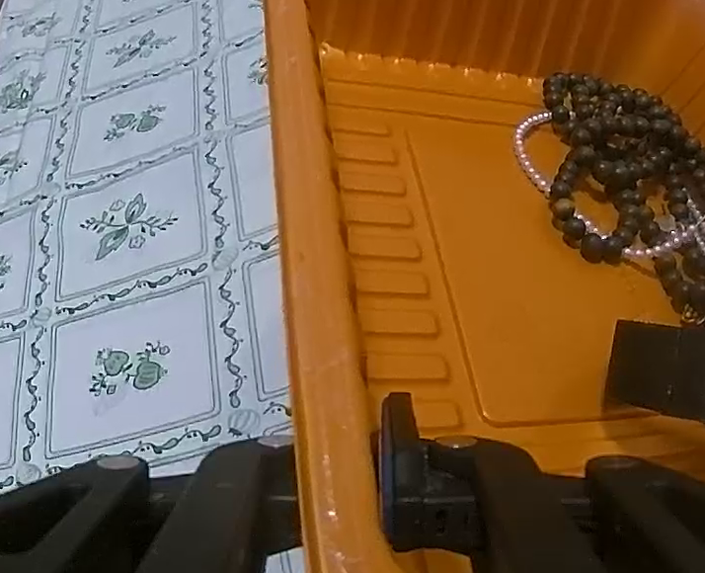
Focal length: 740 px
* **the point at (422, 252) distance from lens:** 0.234 m
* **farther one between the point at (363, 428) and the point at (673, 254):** the point at (673, 254)
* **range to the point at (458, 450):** 0.105 m
